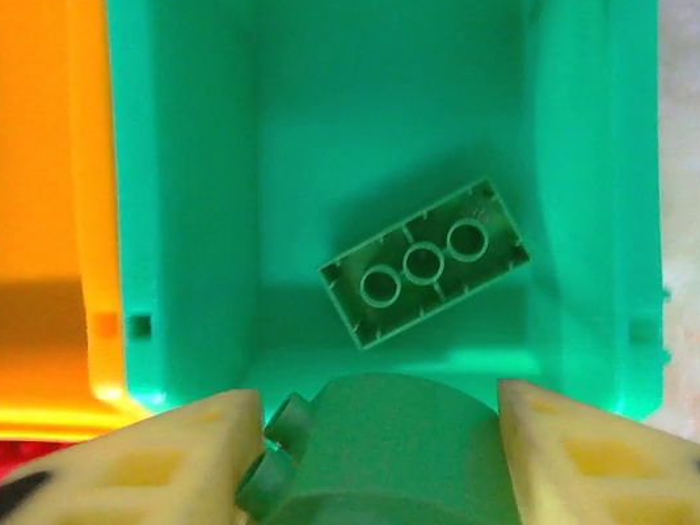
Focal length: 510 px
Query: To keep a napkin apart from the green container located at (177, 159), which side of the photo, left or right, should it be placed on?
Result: Right
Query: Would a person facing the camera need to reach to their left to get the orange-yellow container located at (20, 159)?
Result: No
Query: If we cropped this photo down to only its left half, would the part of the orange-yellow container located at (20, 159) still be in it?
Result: Yes
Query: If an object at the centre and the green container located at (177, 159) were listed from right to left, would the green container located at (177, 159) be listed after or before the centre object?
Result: After
